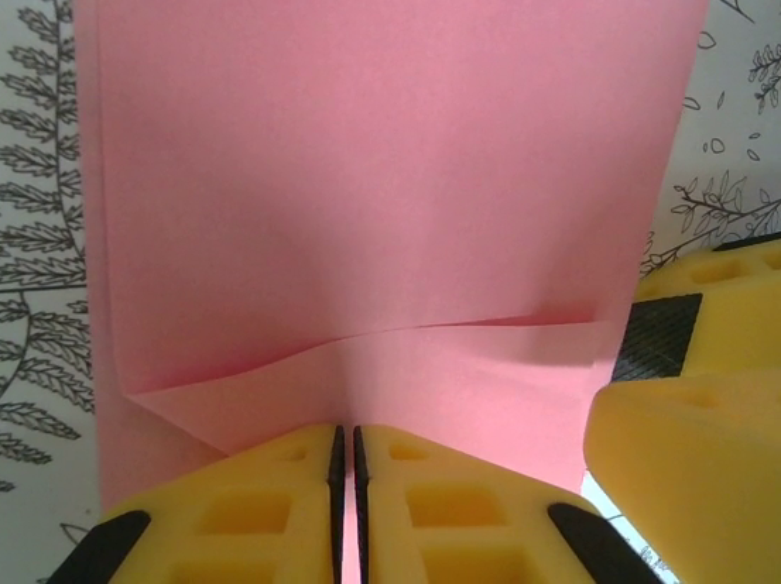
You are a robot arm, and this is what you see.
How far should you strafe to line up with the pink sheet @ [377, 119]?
0.004 m right

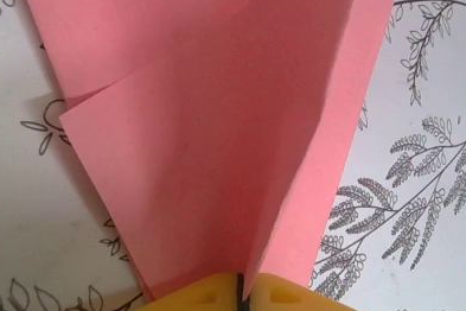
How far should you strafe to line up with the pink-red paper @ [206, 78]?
0.008 m left

